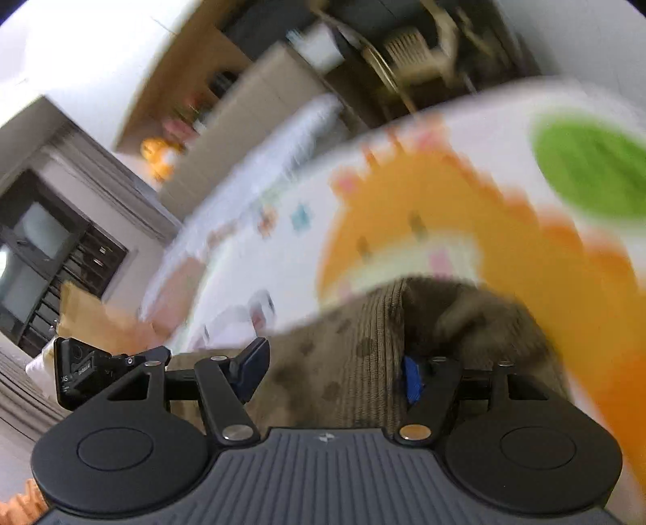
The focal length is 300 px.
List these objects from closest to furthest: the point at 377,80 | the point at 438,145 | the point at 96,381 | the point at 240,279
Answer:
the point at 96,381, the point at 438,145, the point at 240,279, the point at 377,80

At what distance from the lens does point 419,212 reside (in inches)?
10.52

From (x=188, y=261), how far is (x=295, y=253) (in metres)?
0.46

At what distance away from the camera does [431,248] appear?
233 millimetres

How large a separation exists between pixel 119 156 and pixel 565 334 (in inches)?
99.77

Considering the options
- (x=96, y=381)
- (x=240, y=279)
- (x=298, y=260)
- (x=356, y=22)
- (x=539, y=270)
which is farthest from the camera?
(x=356, y=22)

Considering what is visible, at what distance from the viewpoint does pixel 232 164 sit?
1600 millimetres

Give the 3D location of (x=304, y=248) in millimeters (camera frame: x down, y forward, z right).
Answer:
(-37, 389, -30)

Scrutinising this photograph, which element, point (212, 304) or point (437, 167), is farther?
point (212, 304)

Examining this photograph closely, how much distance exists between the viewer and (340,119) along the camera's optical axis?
1194mm

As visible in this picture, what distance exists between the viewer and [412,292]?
0.495 feet

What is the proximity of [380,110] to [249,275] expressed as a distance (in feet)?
4.84

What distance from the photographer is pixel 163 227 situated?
8.416 ft

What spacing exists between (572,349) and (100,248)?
10.185ft

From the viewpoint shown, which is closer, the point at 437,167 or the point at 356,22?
the point at 437,167

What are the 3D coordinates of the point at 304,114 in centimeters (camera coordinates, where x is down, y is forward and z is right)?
(-71.5, 120.7, -10.4)

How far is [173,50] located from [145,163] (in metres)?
0.93

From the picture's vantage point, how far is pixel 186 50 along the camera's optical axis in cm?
138.9

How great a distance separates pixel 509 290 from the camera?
0.537ft

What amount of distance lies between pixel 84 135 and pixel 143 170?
1162mm

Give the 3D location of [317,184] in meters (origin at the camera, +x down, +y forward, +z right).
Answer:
(-0.145, 0.466, -0.017)

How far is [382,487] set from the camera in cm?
4.4

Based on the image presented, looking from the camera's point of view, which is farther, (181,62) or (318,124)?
(181,62)
